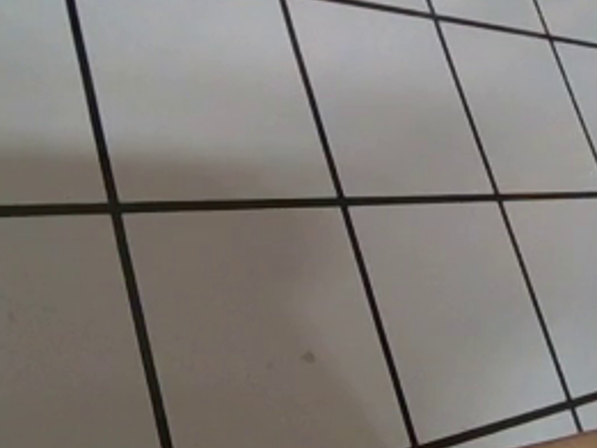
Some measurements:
Question: Calculate the distance from point 337,12 to point 513,293.
(A) 15.0 cm
(B) 7.9 cm
Answer: A

Question: Calculate the distance from point 495,126 to point 401,190.
(A) 18.5 cm
(B) 8.8 cm
Answer: B

Question: Calculate the distance from point 211,42 to point 524,300.
(A) 18.1 cm
(B) 8.4 cm
(C) 3.9 cm
(D) 39.1 cm
Answer: A

Question: Estimate the camera's range to point 495,126.
(A) 44.7 cm
(B) 26.0 cm
Answer: A

Question: distance camera point 524,300
(A) 40.8 cm
(B) 67.3 cm
Answer: A

